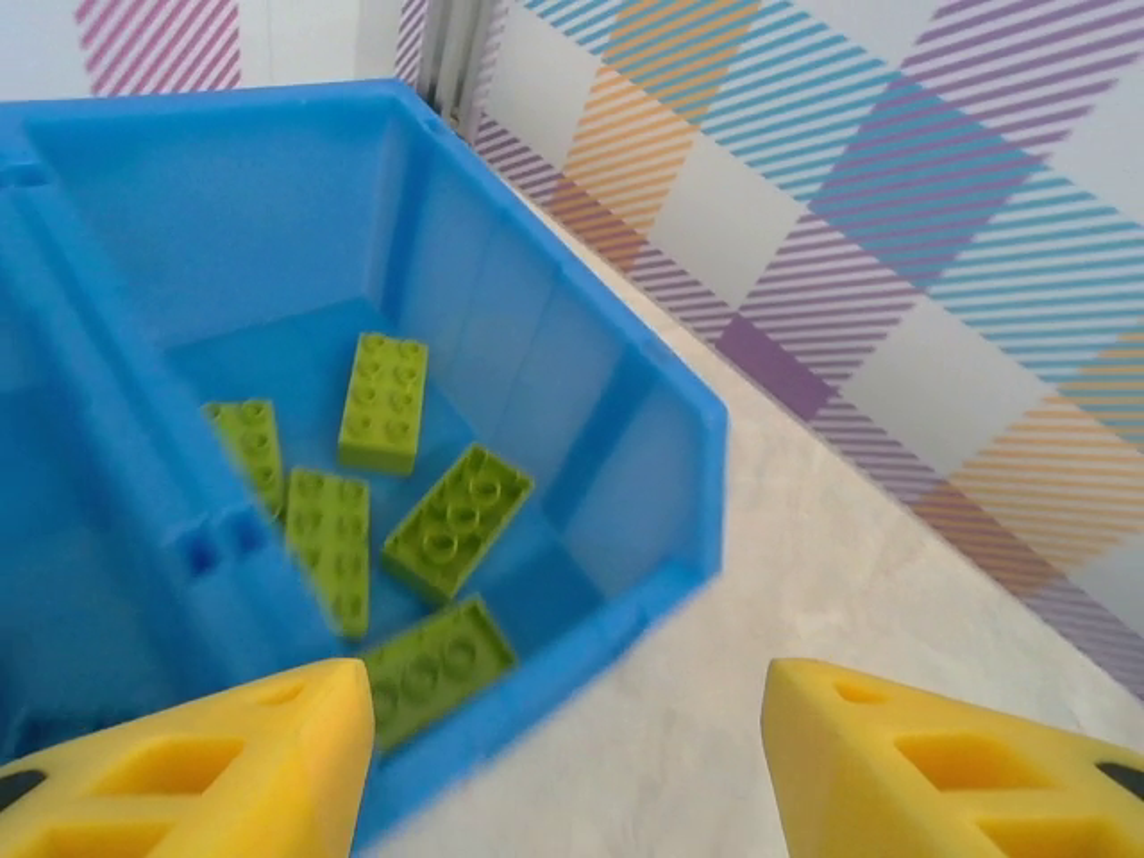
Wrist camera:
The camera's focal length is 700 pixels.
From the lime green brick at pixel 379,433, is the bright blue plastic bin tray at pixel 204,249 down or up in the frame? up
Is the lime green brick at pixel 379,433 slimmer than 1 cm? no
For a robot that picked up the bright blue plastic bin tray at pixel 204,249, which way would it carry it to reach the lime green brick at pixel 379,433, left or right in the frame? right
